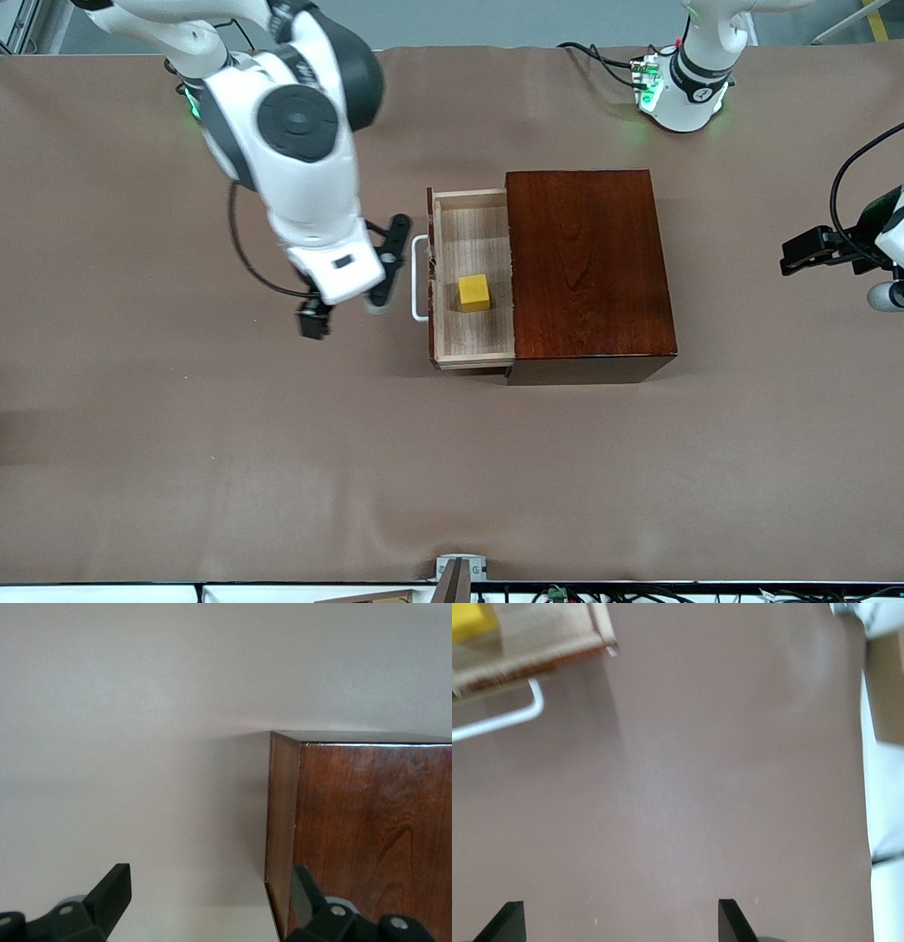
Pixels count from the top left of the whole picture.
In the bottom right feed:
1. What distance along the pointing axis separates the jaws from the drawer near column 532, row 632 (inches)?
7.1 inches forward.
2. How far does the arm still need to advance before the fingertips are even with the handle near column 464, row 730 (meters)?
The handle near column 464, row 730 is 0.187 meters ahead.
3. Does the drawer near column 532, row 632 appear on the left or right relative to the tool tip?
It's left for the drawer near column 532, row 632.
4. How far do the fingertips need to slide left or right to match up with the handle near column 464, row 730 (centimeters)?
17.2 centimeters left or so.
